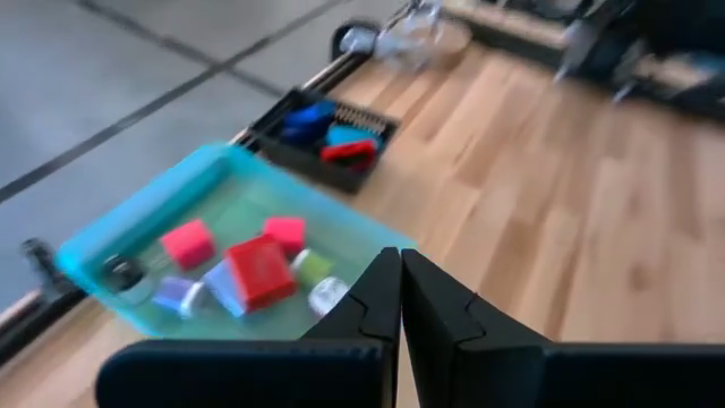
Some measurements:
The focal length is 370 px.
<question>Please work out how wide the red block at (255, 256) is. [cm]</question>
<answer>5 cm.</answer>
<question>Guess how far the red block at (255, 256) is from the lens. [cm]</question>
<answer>34 cm.</answer>
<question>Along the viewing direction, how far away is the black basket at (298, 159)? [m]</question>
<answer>0.43 m.</answer>
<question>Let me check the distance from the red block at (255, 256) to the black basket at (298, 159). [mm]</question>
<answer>139 mm.</answer>
